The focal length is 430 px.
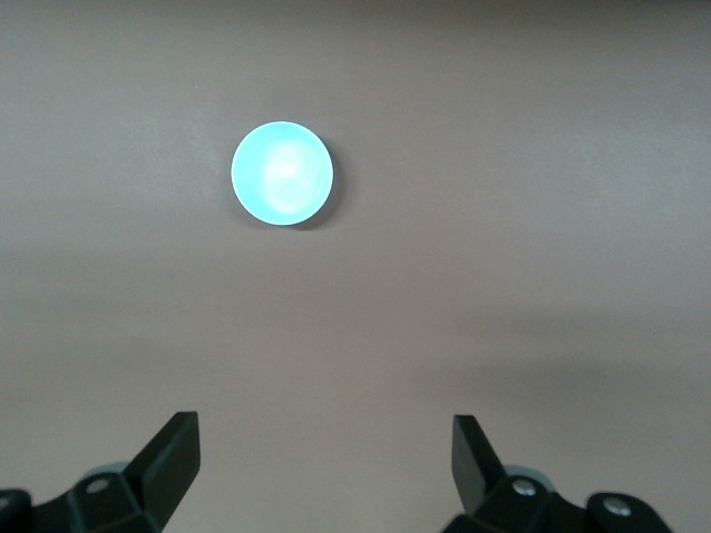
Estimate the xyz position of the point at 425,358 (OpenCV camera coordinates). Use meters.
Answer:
(0.093, 0.123, 0.573)

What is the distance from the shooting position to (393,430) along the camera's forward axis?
0.586 metres

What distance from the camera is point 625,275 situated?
1.798ft

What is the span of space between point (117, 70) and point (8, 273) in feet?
1.025

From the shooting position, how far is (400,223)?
21.81 inches

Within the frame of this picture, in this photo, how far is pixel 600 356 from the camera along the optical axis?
1.842 feet

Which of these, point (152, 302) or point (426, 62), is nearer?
point (426, 62)

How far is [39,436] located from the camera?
24.07 inches

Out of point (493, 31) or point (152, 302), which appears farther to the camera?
point (152, 302)

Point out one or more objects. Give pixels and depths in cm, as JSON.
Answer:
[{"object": "blue bowl", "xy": [282, 174], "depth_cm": 55.1}]

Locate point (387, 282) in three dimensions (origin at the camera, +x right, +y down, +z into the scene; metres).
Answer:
(0.041, 0.020, 0.563)

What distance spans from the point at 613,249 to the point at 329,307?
37.3 cm

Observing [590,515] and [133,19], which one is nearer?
[590,515]

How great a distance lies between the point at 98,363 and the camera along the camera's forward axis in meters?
0.595

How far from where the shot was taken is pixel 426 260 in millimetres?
558

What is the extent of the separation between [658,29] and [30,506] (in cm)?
69.5

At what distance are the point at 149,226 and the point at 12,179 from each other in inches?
7.62

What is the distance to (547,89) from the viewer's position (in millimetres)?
527
